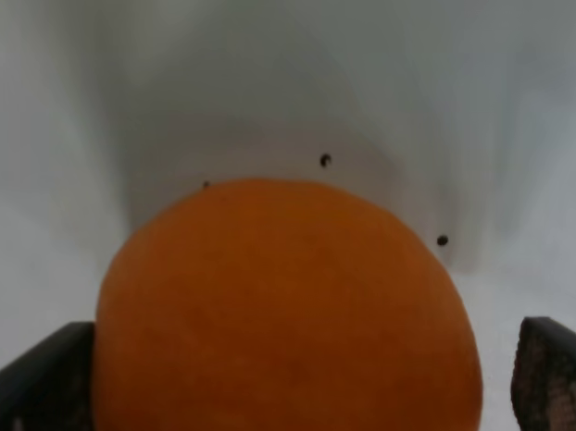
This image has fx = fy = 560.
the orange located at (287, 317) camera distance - 102 millimetres
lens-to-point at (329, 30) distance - 136 millimetres
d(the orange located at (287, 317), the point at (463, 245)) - 72 millimetres
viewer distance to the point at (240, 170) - 149 millimetres
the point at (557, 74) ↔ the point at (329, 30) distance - 57 millimetres
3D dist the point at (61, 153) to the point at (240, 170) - 47 millimetres
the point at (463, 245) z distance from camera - 154 millimetres
